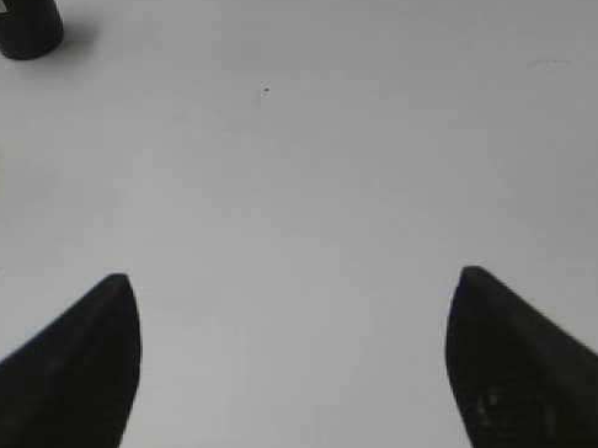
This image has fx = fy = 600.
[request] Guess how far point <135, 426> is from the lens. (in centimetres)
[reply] Close to 33.2 cm.
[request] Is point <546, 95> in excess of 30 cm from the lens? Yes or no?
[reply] yes
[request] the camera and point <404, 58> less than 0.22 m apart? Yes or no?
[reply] no
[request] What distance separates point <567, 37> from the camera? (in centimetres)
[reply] Roughly 50.6 cm from the viewpoint.
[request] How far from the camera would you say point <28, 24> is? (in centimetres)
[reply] Estimated at 48.8 cm.
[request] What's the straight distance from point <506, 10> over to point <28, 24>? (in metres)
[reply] Best guess: 0.407 m.
